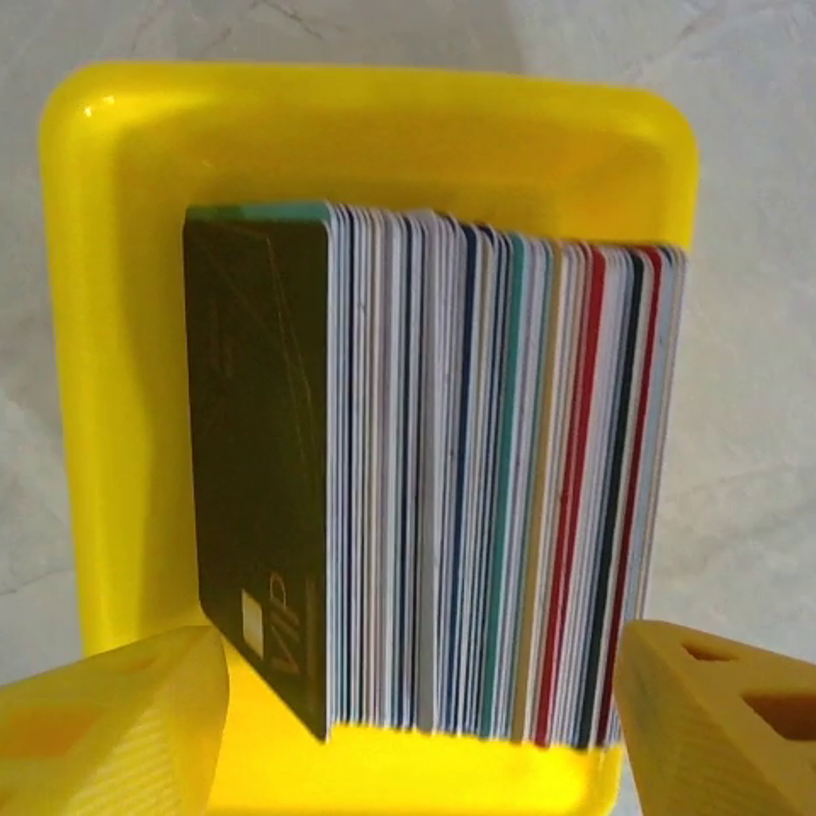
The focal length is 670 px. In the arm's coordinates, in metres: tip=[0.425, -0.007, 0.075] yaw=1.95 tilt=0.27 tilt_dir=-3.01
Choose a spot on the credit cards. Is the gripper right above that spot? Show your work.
Credit cards: at (434, 475)
Spot straight below the gripper: (414, 621)
Error right in the picture ≈ 0.003 m
Error up in the picture ≈ 0.024 m
Picture right, in the arm's axes = (cos(yaw), sin(yaw)) = (cos(1.95), sin(1.95)) = (-0.370, 0.929)
Picture up, in the arm's axes = (-sin(yaw), cos(yaw)) = (-0.929, -0.370)
Move = error right * picture right + error up * picture up = 0.003 * (-0.370, 0.929) + 0.024 * (-0.929, -0.370) = (-0.023, -0.006) m
New position = tip + move = (0.425, -0.007) + (-0.023, -0.006) = (0.402, -0.013) m
Length of the move = sqrt((-0.023)^2 + (-0.006)^2) = 0.024 m
Lined up (within 0.02 m)? 0.024 >= 0.02, so no
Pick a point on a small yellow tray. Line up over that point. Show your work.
Small yellow tray: at (366, 118)
Spot straight below the gripper: (414, 621)
Error right in the picture ≈ -0.005 m
Error up in the picture ≈ 0.075 m
Picture right, in the arm's axes = (cos(yaw), sin(yaw)) = (cos(1.95), sin(1.95)) = (-0.370, 0.929)
Picture up, in the arm's axes = (-sin(yaw), cos(yaw)) = (-0.929, -0.370)
Move = error right * picture right + error up * picture up = -0.005 * (-0.370, 0.929) + 0.075 * (-0.929, -0.370) = (-0.068, -0.032) m
New position = tip + move = (0.425, -0.007) + (-0.068, -0.032) = (0.357, -0.039) m
Length of the move = sqrt((-0.068)^2 + (-0.032)^2) = 0.075 m
Lined up before the move (within 0.02 m)? 0.075 >= 0.02, so no
